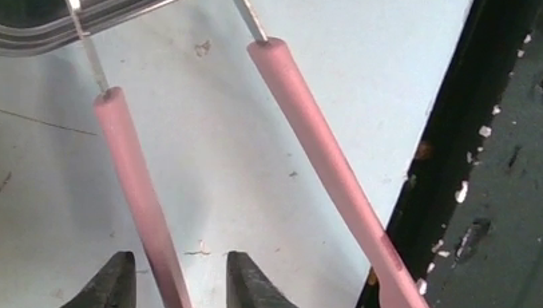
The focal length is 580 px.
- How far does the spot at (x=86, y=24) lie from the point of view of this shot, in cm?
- About 13.9 centimeters.
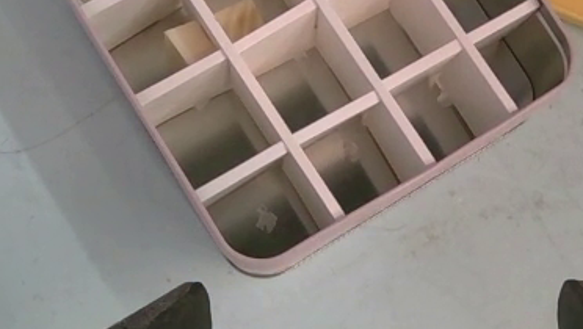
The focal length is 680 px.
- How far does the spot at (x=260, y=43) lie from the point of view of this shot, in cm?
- About 30.5 centimeters.
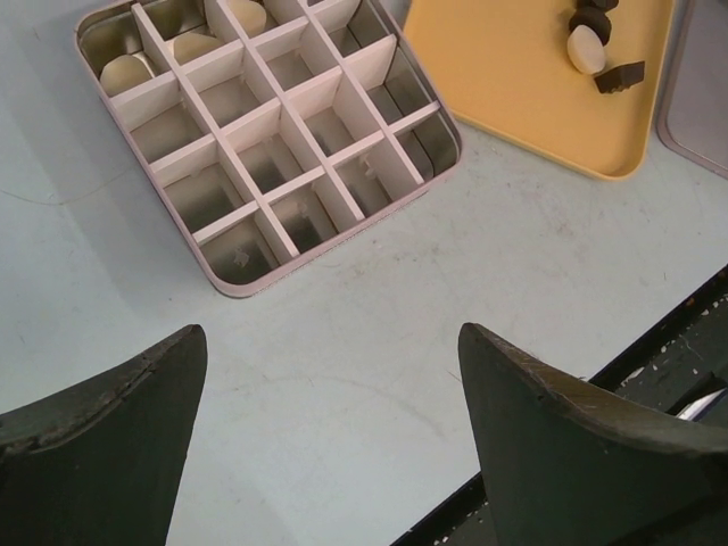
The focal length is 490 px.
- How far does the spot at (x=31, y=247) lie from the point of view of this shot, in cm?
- About 29.3 centimeters.
